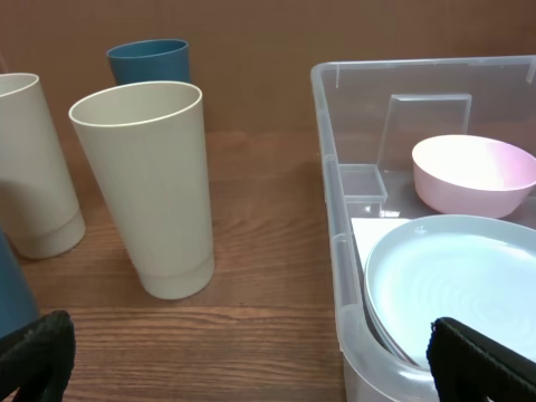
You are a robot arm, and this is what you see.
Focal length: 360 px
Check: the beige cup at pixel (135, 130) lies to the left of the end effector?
Yep
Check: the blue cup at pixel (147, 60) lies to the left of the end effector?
Yep
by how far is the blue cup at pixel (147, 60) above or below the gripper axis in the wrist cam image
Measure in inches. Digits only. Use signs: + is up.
1.6
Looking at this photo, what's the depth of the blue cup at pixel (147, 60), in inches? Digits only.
14.5
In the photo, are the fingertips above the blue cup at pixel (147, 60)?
Nope
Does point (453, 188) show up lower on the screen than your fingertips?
Nope
